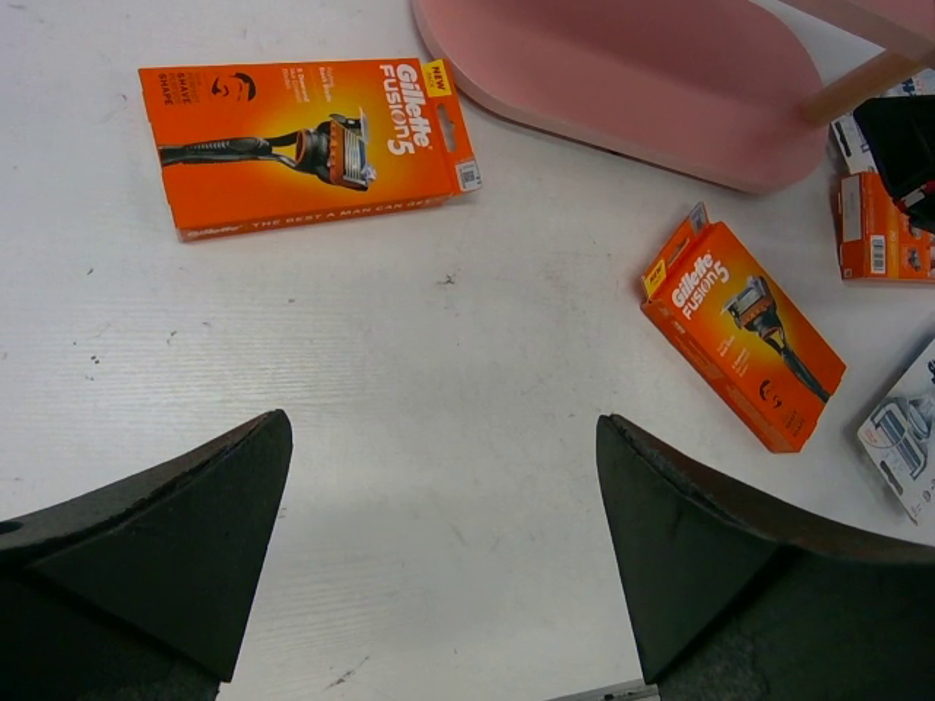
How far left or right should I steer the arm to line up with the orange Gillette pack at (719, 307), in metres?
0.202 right

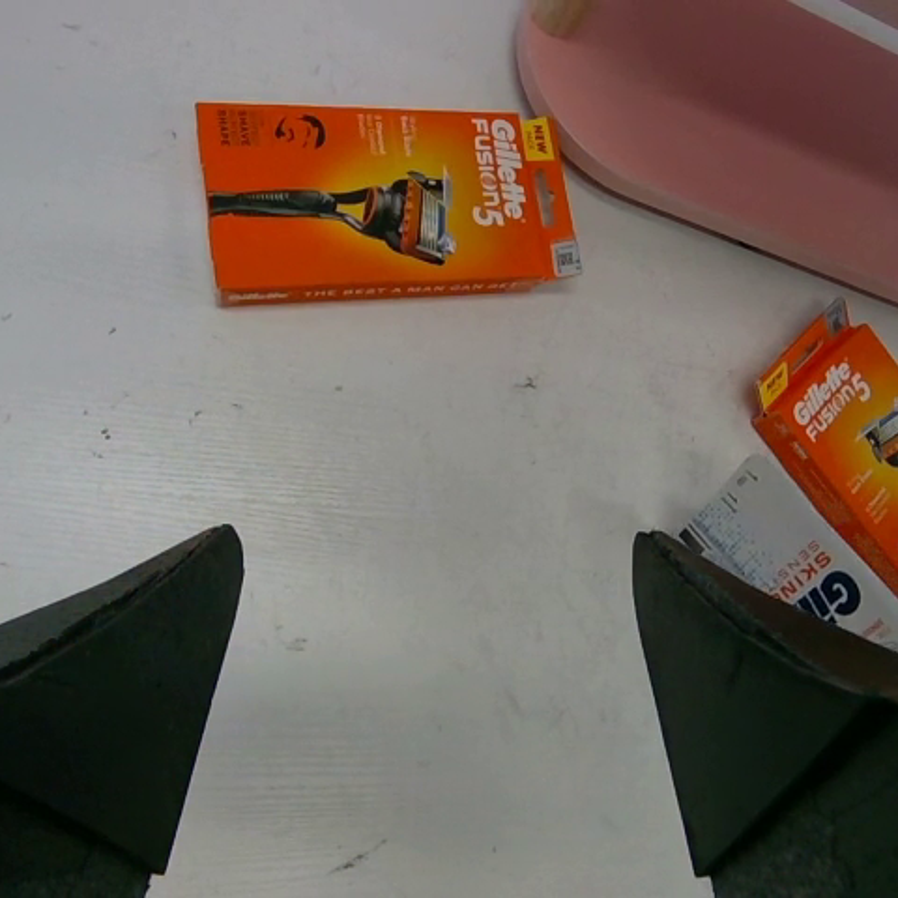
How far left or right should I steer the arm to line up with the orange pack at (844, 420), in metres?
0.236 right

